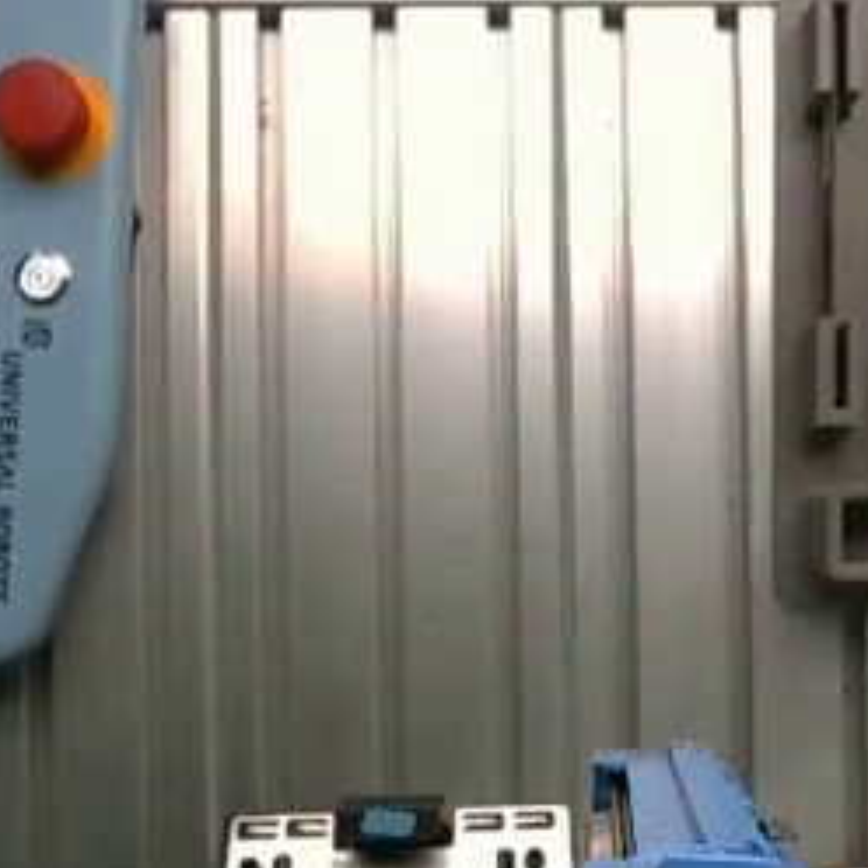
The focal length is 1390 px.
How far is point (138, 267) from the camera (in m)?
0.472
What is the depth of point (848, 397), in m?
0.450
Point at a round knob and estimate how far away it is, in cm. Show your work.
Pixel: (36, 103)
Edge pixels: (40, 61), (40, 173)
Span in pixels = 173 - 61 = 112 px
Physical span ≈ 3.3 cm
Distance = focal length · physical span / span in pixels = 1390 · 3.3 / 112 = 41.0 cm
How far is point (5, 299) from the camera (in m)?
0.437
